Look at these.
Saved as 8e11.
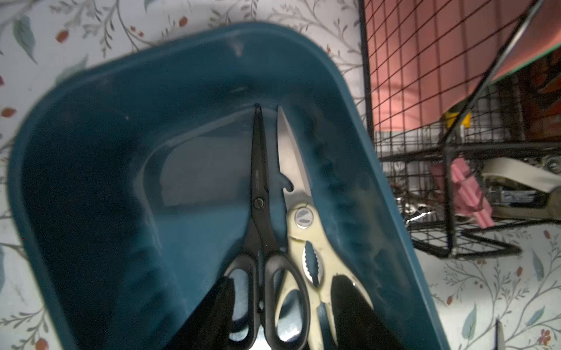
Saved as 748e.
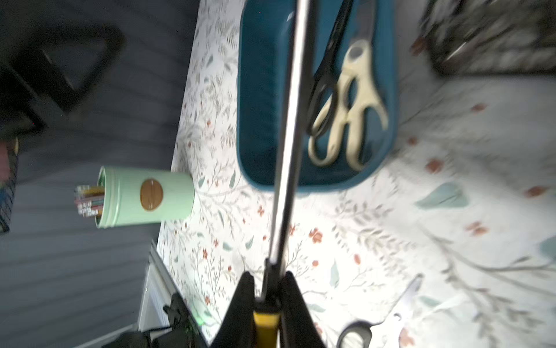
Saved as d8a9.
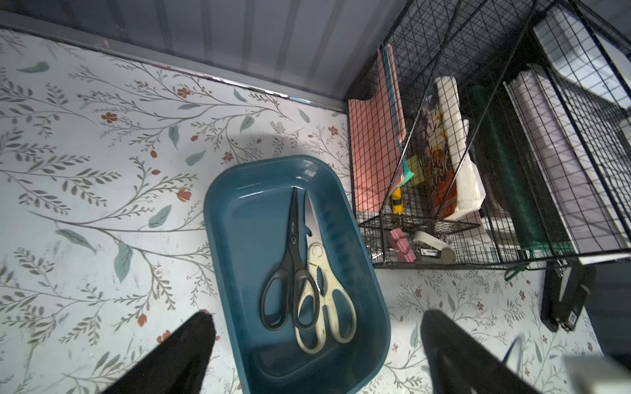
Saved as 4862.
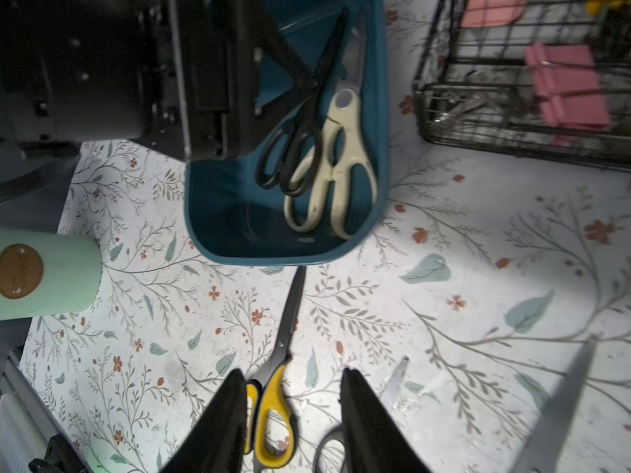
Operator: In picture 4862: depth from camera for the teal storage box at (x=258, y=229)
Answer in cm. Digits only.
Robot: 25.9
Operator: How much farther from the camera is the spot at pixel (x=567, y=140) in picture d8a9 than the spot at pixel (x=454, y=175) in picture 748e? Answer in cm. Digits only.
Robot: 13.6
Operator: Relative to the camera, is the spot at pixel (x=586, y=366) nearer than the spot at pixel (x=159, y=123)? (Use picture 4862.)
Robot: no
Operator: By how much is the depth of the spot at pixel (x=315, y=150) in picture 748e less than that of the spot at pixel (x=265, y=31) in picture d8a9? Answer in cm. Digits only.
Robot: 10.5
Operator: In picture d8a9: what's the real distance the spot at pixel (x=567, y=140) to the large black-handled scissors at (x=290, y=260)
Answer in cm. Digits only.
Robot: 38.9
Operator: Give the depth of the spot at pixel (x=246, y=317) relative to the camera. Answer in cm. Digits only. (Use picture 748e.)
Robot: 6.6
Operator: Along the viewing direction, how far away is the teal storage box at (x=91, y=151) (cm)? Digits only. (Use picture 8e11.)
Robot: 11.2
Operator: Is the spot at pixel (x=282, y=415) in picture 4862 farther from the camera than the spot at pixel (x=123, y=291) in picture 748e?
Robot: no
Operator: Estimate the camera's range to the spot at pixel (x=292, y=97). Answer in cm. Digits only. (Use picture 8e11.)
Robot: 14.7
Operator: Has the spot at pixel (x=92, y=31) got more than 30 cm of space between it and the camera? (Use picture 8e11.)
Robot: no
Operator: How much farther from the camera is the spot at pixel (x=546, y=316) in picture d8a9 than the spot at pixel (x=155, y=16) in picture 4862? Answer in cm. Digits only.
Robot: 34.1
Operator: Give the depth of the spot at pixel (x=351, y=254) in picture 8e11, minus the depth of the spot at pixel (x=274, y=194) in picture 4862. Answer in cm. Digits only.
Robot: -9.5
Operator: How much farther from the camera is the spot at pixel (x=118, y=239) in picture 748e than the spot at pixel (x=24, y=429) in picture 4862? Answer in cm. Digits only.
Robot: 15.2
